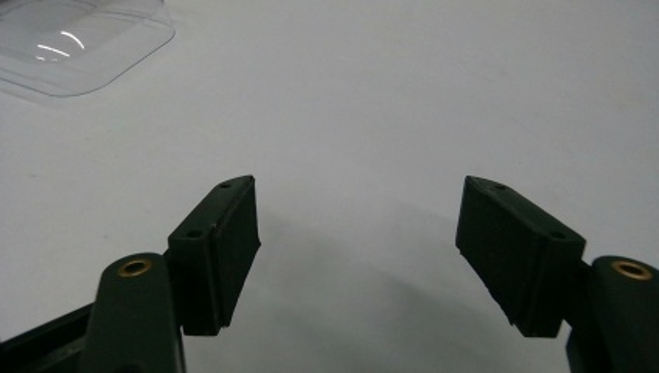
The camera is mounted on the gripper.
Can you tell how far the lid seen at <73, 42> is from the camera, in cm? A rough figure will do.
22 cm.
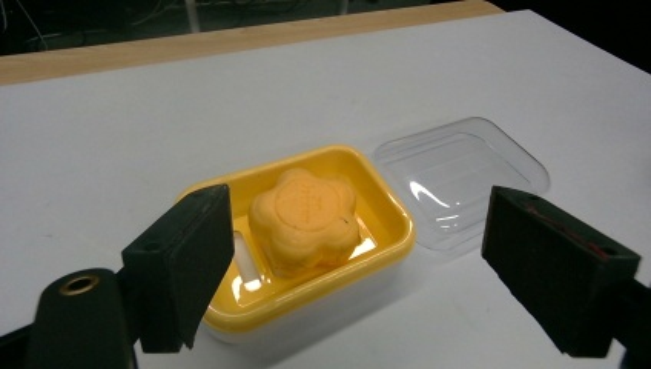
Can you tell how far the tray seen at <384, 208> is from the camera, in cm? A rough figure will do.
21 cm.
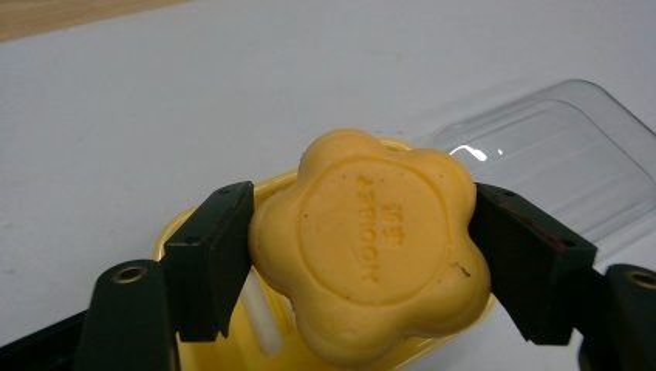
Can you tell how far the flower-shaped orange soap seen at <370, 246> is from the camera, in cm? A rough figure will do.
7 cm.
